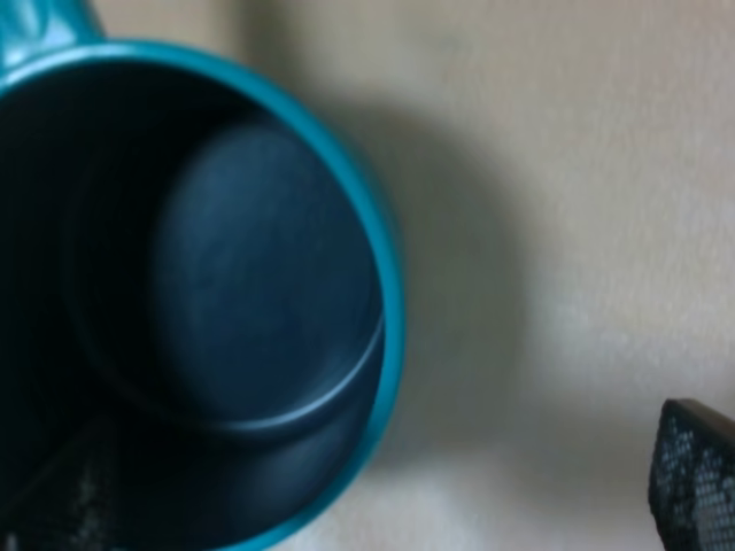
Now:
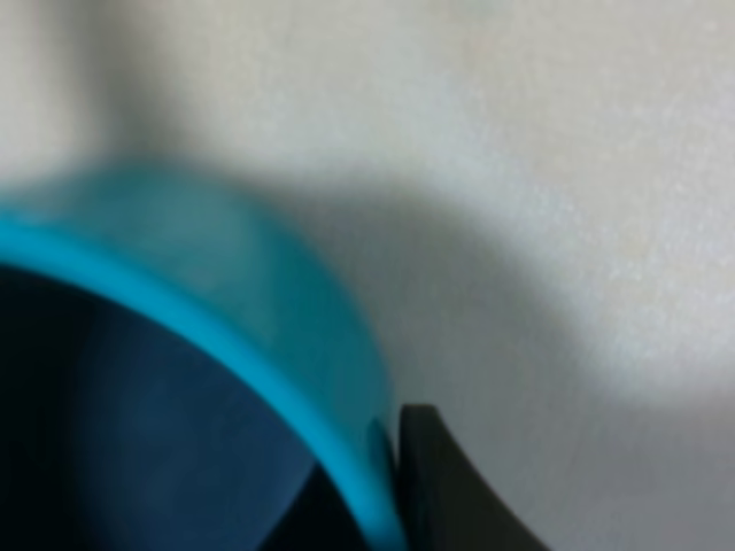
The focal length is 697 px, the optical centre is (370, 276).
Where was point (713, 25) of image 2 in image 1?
[591, 65]
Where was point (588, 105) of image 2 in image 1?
[515, 113]
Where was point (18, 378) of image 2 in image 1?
[120, 298]
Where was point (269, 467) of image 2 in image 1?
[296, 367]
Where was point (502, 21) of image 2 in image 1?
[461, 59]
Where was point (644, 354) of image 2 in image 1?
[554, 279]
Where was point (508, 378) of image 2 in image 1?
[464, 297]
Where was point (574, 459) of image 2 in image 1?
[509, 355]
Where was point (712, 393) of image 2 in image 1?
[598, 306]
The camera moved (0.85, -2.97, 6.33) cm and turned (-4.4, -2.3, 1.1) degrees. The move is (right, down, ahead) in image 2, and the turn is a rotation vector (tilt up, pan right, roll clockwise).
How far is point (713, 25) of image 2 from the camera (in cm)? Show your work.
In image 1: (591, 65)
Lens distortion: small
With the camera's turn undone = (591, 65) rotated by (4.4, 2.3, -1.1) degrees = (624, -3)
Disparity in x = 624 - 713 = -89 px
Pixels from centre = 624 - 370 = 254 px
Depth = (focal length · move right - pixels from centre · move ahead) / disparity = (697 · 0.85 - 254 · 6.33) / (-89) = (592.45 - 1607.82) / (-89) = -1015.37 / (-89) = 11.4 cm
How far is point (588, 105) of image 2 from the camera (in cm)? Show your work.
In image 1: (515, 113)
Lens distortion: small
With the camera's turn undone = (515, 113) rotated by (4.4, 2.3, -1.1) degrees = (544, 50)
Disparity in y = 50 - 105 = -55 px
Pixels from centre = 50 - 276 = -226 px
Depth = (focal length · move down - pixels from centre · move ahead) / disparity = (697 · (-2.97) - (-226) · 6.33) / (-55) = (-2070.09 - (-1430.58)) / (-55) = -639.51 / (-55) = 11.6 cm
